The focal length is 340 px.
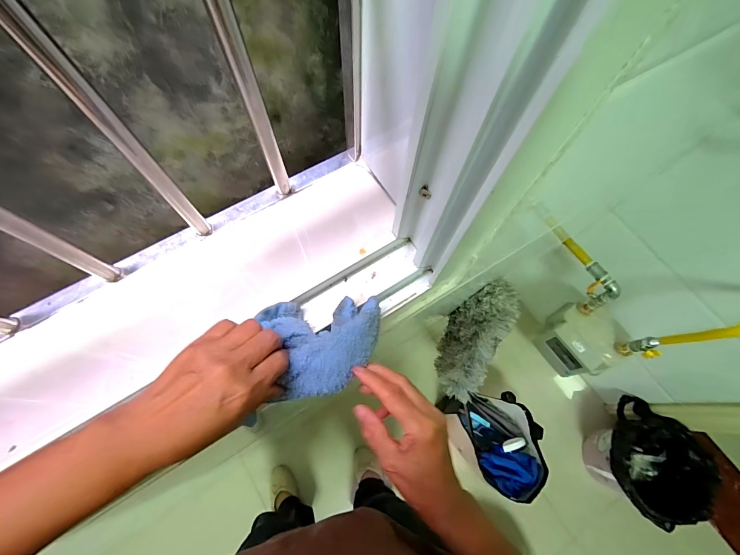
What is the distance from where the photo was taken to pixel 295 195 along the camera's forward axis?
1.414ft

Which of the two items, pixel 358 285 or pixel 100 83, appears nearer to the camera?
pixel 358 285

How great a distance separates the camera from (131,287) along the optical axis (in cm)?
38.4

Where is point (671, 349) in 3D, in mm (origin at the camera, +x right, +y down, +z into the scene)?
(828, 198, 926)

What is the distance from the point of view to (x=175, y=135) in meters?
0.88

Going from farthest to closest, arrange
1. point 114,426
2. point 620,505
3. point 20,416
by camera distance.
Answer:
point 620,505, point 20,416, point 114,426

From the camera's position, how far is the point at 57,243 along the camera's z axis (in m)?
0.32

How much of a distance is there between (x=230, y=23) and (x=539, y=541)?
137.9 centimetres

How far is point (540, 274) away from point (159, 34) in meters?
1.27

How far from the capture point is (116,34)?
2.177 feet

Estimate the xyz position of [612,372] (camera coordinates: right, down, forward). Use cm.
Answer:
(82.7, 32.4, 115.1)

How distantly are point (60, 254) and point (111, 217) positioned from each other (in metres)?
0.81

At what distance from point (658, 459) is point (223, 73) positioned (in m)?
1.61

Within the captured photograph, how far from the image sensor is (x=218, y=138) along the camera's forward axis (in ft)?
3.13

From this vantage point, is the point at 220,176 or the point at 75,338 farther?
the point at 220,176

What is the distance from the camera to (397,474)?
281 mm

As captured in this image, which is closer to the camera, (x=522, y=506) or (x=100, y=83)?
(x=100, y=83)

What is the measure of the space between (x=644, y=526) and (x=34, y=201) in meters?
2.02

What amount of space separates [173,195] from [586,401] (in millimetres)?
1472

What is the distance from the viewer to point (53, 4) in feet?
1.89

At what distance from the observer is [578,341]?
89.1 cm

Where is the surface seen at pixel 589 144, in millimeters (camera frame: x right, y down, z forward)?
(505, -306, 776)

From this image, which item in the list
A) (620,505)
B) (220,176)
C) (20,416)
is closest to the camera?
(20,416)
